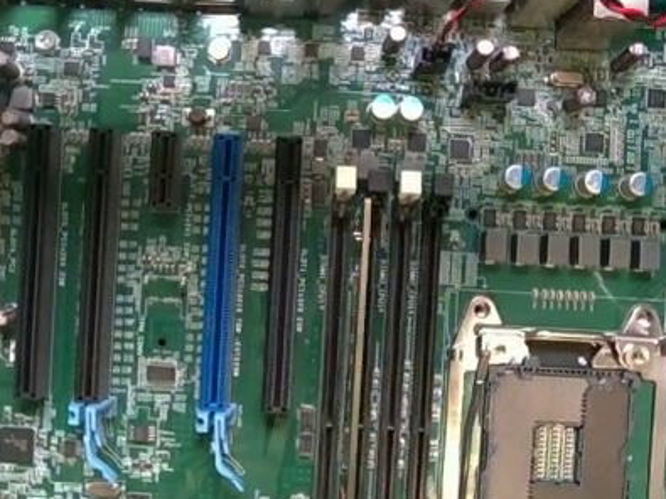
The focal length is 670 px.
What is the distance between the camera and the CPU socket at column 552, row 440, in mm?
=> I'd estimate 228 mm.
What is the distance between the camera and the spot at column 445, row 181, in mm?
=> I'd estimate 211 mm.
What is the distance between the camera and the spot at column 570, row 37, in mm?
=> I'd estimate 227 mm.
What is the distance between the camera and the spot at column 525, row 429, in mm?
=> I'd estimate 227 mm.
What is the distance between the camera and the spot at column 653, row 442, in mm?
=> I'd estimate 229 mm.
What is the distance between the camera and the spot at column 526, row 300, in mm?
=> I'd estimate 230 mm.
